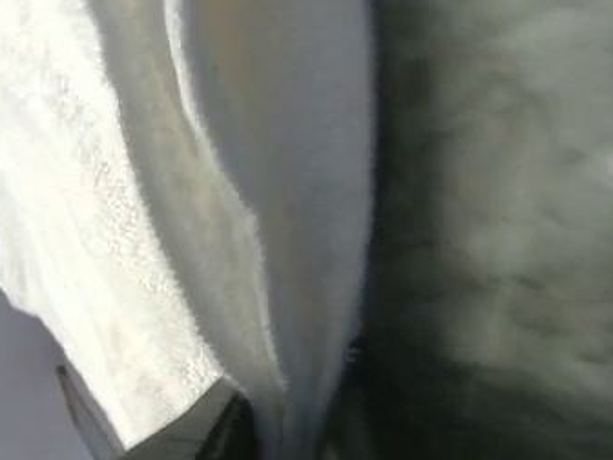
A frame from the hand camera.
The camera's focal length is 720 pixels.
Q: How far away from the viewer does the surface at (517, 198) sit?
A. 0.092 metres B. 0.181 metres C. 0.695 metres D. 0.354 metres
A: A
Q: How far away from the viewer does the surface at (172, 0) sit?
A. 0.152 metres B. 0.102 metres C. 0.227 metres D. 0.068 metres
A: B
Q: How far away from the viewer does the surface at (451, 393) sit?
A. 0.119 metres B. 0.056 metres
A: A
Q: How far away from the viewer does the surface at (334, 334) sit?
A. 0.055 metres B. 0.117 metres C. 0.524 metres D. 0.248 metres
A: B
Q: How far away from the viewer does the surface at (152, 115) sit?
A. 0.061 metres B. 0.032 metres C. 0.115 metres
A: C
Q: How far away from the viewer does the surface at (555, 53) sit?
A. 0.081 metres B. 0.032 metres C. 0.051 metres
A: A
